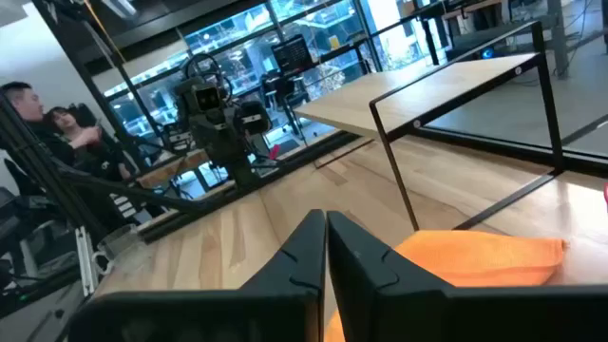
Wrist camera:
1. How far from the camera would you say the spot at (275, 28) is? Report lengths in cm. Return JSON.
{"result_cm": 408.4}
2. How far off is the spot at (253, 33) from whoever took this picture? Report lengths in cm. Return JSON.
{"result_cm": 406.3}
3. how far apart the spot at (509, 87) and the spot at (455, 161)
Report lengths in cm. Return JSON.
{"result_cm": 323.7}
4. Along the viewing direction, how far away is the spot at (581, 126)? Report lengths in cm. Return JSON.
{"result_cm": 192.5}
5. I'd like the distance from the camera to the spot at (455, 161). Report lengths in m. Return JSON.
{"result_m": 0.497}
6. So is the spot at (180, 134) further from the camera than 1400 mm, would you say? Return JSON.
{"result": false}
